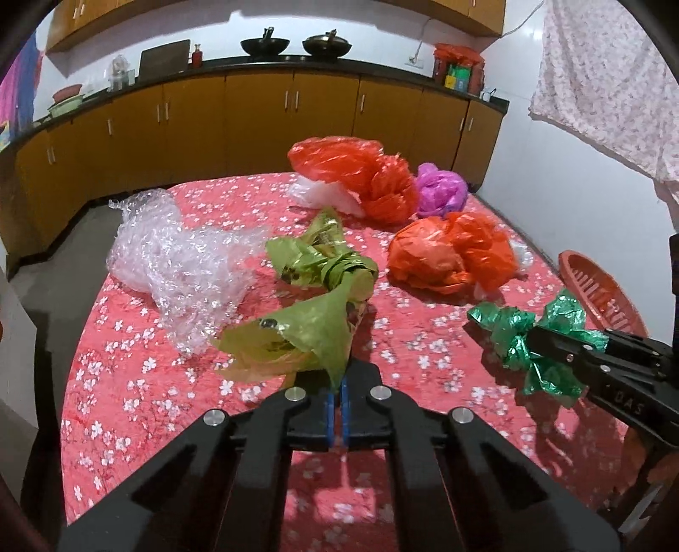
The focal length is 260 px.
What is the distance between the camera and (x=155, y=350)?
0.478ft

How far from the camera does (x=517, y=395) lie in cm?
14.8

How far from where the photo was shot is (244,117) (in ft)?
3.97

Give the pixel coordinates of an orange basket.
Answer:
(594, 289)

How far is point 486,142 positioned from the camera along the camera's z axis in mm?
1569

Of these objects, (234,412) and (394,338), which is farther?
(394,338)

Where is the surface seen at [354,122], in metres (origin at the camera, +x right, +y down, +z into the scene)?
(0.097, -0.912, 1.376)

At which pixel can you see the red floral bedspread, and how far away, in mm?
(127,382), 122 mm

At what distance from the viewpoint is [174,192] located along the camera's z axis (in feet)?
1.09

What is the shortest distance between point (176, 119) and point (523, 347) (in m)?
1.70

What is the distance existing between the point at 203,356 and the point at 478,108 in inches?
80.37

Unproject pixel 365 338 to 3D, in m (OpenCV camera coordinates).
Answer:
(0.019, 0.045, 0.181)

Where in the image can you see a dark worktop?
[381, 70]

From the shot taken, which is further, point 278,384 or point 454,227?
point 454,227

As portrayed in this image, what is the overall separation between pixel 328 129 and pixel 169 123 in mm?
962

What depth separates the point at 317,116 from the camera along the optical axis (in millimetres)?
1305

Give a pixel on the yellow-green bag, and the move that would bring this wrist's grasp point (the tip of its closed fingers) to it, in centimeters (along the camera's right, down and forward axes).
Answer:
[293,336], offset (-1.3, -1.6, -5.3)

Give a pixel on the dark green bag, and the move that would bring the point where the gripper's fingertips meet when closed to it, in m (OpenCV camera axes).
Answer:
(518, 340), offset (0.123, 0.010, 0.013)

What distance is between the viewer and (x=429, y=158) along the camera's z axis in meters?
1.62

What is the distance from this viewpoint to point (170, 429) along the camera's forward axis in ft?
0.36

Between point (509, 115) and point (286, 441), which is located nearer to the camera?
point (286, 441)

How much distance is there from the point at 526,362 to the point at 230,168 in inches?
64.85

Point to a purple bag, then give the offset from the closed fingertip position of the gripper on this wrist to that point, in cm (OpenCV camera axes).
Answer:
(439, 189), offset (12.7, -14.1, 16.5)
